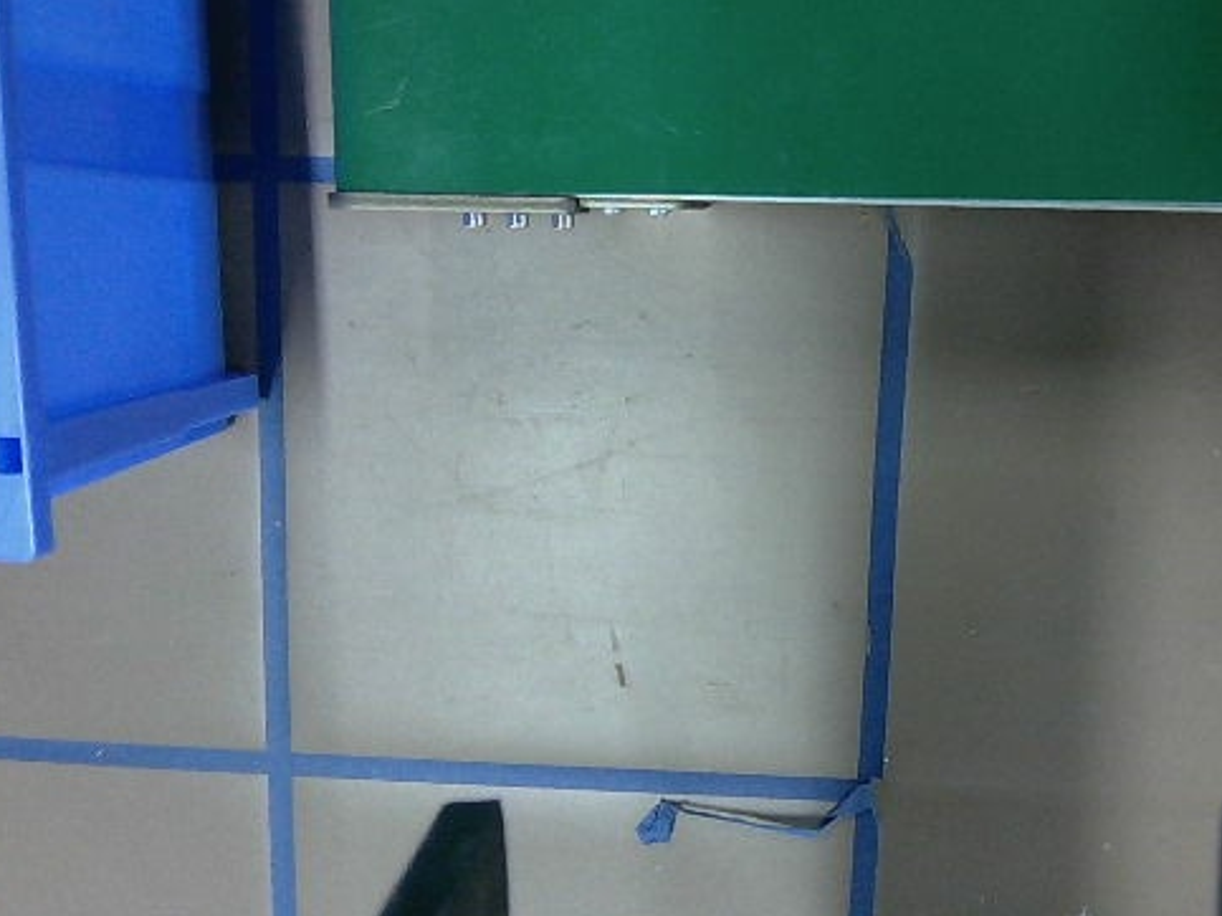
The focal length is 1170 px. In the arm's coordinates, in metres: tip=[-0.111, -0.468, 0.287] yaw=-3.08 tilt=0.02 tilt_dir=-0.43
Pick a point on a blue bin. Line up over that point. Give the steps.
Blue bin: pixel (94, 246)
Where the gripper would land: (832, 470)
Error right in the image ≈ -0.228 m
Error up in the image ≈ 0.088 m
Image right, in the arm's axes = (cos(yaw), sin(yaw)) = (cos(-3.08), sin(-3.08)) = (-0.998, -0.062)
Image up, in the arm's axes = (-sin(yaw), cos(yaw)) = (0.062, -0.998)
Move = error right * image right + error up * image up = -0.228 * (-0.998, -0.062) + 0.088 * (0.062, -0.998) = (0.233, -0.074) m
Goal = tip + move = (-0.111, -0.468) + (0.233, -0.074) = (0.122, -0.542) m
Length of the move = sqrt(0.233^2 + (-0.074)^2) = 0.244 m
Lined up before moving (within 0.02 m)? 0.244 >= 0.02, so no
